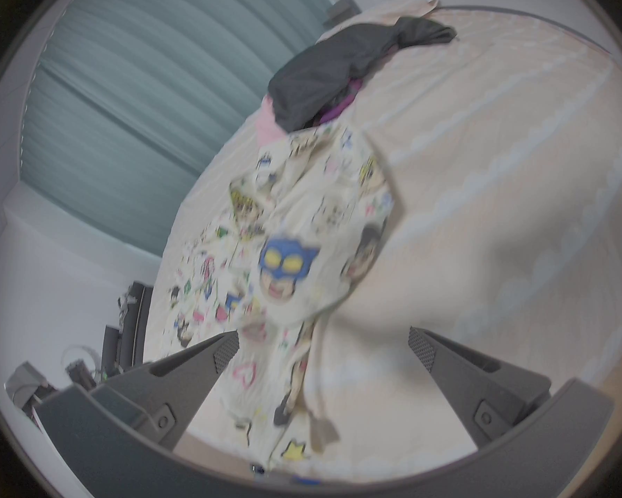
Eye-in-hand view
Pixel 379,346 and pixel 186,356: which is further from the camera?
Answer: pixel 379,346
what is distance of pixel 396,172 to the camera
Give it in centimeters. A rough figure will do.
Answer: ~15 cm
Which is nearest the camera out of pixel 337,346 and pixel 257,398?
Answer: pixel 337,346
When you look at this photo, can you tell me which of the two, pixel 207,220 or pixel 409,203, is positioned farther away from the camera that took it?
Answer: pixel 207,220
